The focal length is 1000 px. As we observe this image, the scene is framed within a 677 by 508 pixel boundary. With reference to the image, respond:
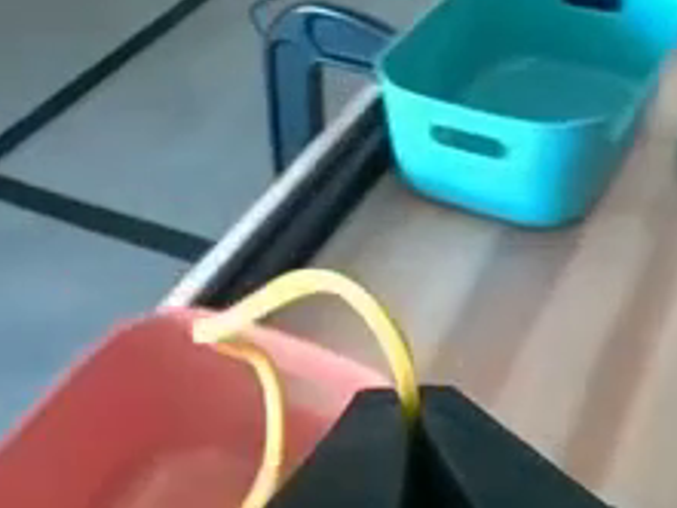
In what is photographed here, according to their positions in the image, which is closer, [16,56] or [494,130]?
[494,130]

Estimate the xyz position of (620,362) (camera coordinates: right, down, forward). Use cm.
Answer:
(10.3, 4.0, 36.4)

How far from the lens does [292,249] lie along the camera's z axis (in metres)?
0.41

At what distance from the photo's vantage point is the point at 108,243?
1831 millimetres

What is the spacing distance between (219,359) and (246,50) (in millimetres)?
2157

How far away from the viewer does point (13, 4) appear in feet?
8.74

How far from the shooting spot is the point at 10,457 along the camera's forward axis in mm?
274

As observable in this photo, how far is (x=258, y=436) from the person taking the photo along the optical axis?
0.32m

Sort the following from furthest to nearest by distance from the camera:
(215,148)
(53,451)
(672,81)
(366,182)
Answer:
(215,148) > (672,81) > (366,182) > (53,451)

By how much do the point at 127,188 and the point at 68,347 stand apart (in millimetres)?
450

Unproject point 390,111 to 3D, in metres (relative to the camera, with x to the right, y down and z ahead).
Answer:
(0.022, -0.060, 0.418)

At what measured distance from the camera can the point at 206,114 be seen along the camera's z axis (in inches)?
85.53

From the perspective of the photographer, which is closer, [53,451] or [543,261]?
[53,451]

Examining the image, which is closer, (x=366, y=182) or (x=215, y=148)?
(x=366, y=182)

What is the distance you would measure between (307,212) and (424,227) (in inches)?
2.05

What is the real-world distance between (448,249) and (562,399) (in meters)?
0.09

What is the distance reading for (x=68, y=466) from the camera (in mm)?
295

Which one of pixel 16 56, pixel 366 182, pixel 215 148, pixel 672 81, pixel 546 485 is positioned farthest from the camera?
pixel 16 56

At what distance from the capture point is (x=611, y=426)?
1.119ft

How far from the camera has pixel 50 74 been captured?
2.35 metres

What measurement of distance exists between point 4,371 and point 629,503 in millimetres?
1420

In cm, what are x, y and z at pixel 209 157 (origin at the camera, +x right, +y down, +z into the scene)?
(-26.5, -19.8, 204.0)

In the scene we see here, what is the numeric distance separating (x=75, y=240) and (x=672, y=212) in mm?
1551
